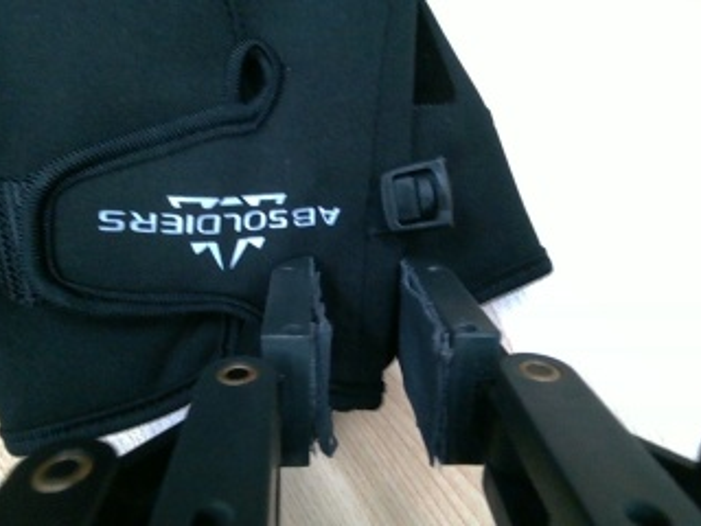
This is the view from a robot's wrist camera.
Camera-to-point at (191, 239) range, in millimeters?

90 mm

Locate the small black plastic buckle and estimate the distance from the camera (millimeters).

(417, 196), 90 mm

